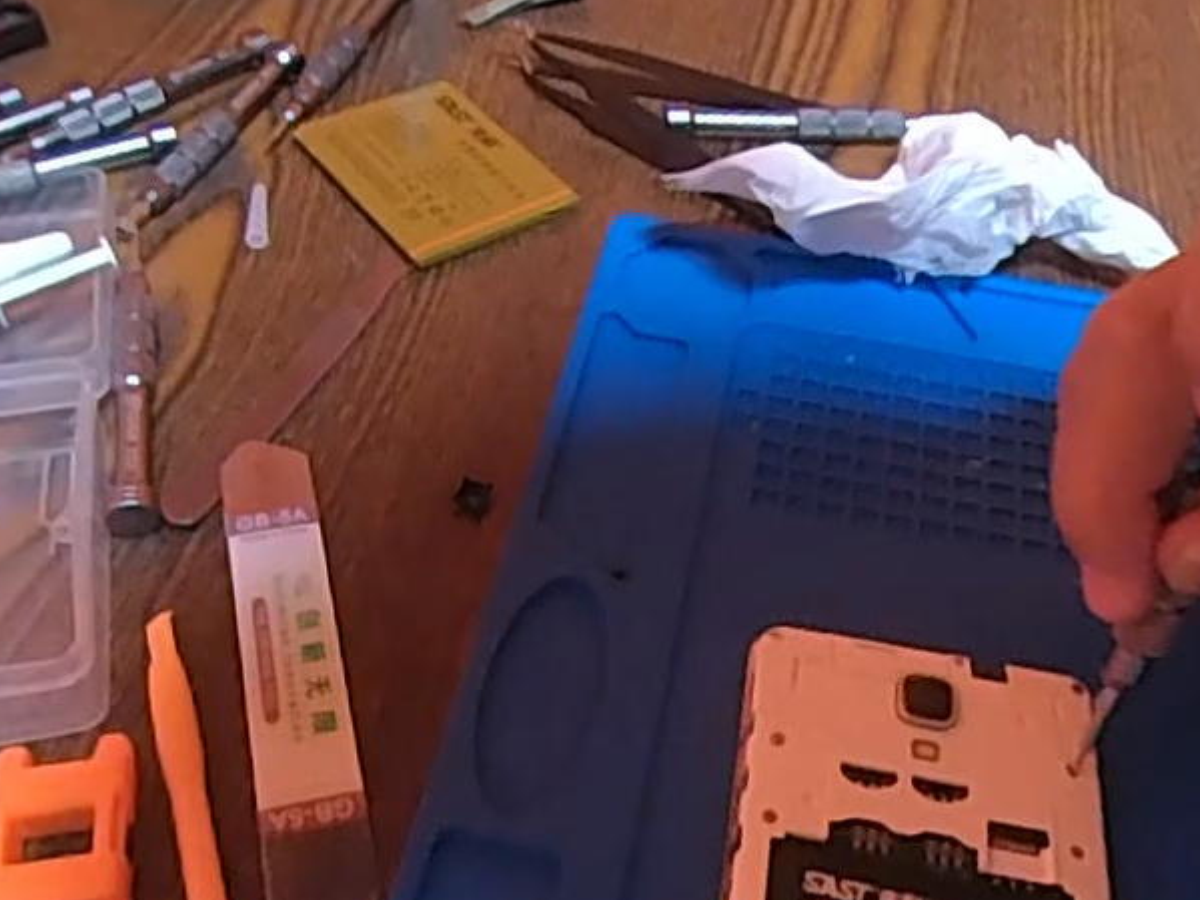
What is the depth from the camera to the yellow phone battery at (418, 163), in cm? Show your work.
Opposite edges: (293, 138), (576, 199)
Actual size across the line of sight ≈ 8.7 cm
Size in the image = √((576 - 293)² + (199 - 138)²) = 289 px
Focal length ≈ 1270 px
Depth = focal length · actual size / size in the image = 1270 · 8.7 / 289 = 38.2 cm
